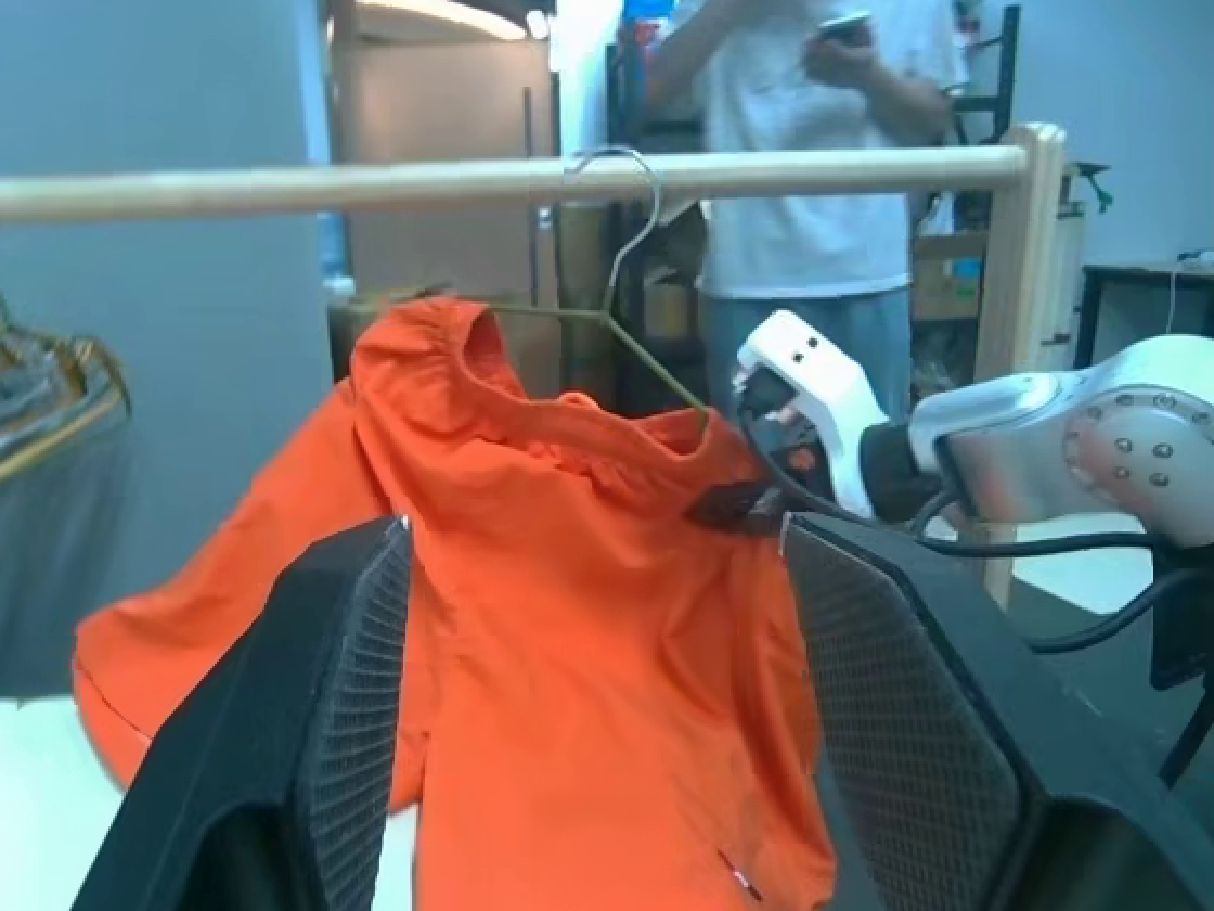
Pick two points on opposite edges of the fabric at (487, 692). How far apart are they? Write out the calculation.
Actual size ~ 23.8 cm
Edges: (418, 844), (614, 416)
Size in the image = sqrt((614 - 418)**2 + (844 - 416)**2) = 471 px
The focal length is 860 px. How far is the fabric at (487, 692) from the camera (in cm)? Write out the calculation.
Depth = focal length * actual size / size in the image = 860 * 23.8 / 471 = 43.5 cm
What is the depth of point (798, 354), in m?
0.404
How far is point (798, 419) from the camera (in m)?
0.405
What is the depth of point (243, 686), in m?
0.069
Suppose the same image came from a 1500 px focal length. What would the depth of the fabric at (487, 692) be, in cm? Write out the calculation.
Depth = focal length * actual size / size in the image = 1500 * 23.8 / 471 = 75.8 cm
